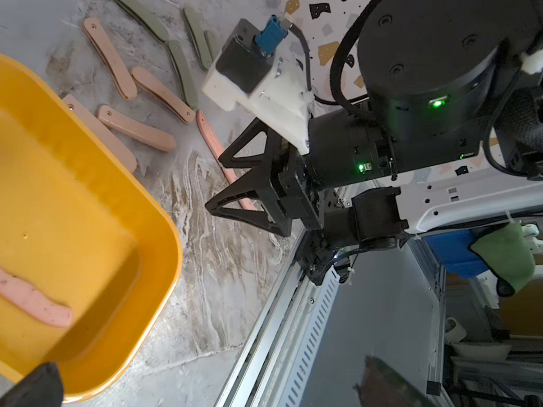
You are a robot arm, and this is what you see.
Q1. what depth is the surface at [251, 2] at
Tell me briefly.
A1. Around 61.0cm.

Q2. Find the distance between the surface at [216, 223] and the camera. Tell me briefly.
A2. The depth is 40.8cm.

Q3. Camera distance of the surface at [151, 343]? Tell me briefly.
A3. Approximately 30.1cm.

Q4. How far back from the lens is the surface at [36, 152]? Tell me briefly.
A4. Depth: 24.7cm.

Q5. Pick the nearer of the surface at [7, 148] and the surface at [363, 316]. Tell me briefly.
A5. The surface at [7, 148] is closer.

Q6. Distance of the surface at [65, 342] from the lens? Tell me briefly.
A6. 23.4cm, roughly.

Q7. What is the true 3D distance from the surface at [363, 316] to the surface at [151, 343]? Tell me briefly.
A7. Around 46.0cm, point to point.

